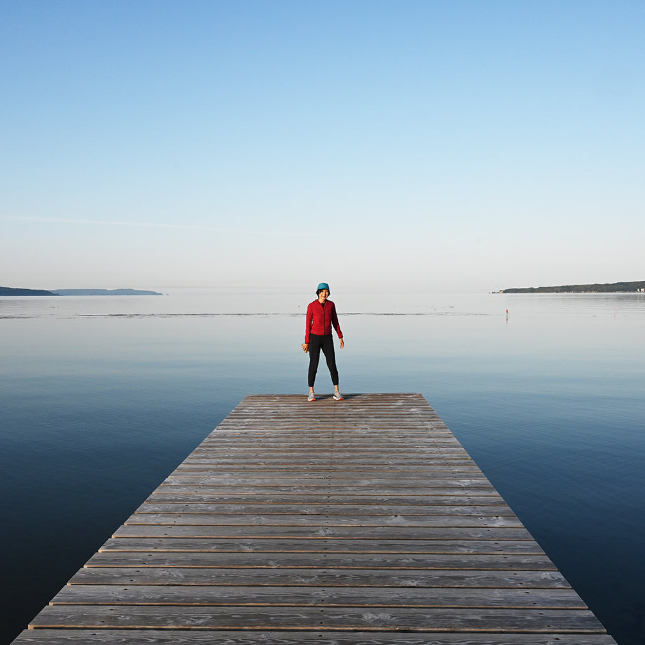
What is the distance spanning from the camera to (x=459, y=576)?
3870 mm

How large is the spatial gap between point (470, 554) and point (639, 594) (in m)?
2.90

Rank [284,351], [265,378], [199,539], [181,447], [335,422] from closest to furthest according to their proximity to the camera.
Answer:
[199,539] < [335,422] < [181,447] < [265,378] < [284,351]

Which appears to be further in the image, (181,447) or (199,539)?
(181,447)

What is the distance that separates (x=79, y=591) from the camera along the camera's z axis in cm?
375

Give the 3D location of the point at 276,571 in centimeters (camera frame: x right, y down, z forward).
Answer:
(-34, 187, 395)

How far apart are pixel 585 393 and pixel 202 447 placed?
13673 mm

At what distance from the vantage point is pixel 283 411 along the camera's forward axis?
989 centimetres

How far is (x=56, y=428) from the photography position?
12.6 m

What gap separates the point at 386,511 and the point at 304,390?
40.5 feet

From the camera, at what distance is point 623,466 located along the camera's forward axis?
31.8 feet

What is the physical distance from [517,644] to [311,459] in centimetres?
388

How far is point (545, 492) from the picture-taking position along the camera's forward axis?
8512 mm

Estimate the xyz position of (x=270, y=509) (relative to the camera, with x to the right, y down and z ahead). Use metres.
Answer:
(-0.50, 1.83, 5.15)

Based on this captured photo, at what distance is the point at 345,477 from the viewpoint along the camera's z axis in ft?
20.0

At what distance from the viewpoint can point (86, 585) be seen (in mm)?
3826

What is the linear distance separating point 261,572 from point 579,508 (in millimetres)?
5906

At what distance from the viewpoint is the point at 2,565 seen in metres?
6.20

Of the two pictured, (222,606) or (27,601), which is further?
(27,601)

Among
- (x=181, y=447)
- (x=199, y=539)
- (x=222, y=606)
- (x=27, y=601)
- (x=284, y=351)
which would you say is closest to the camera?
(x=222, y=606)

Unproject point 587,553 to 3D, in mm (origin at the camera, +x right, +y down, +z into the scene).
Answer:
(3326, 2904, 6632)

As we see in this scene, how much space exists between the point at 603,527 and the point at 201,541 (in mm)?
5727
